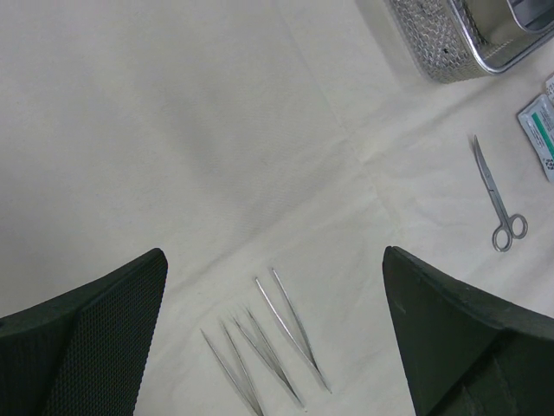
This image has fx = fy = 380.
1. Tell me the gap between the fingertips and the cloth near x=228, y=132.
about 0.191 m
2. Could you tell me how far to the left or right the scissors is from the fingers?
right by 0.260 m
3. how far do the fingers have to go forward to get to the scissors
about 0.177 m
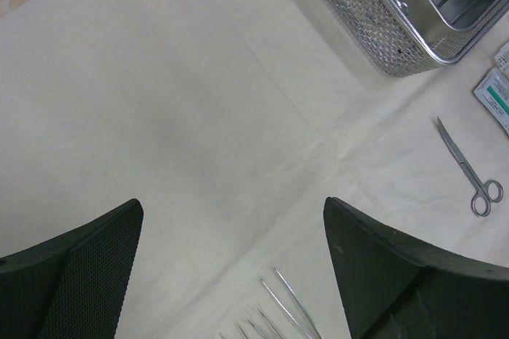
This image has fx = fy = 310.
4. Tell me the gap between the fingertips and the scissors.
about 0.378 m
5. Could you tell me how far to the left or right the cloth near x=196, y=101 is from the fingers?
left by 0.035 m
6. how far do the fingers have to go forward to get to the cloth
about 0.159 m
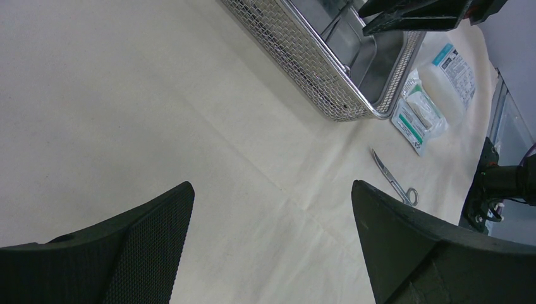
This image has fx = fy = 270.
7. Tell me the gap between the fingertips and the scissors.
about 0.331 m
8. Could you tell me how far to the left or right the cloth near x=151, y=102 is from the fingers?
left by 0.102 m
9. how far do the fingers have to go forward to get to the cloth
about 0.097 m
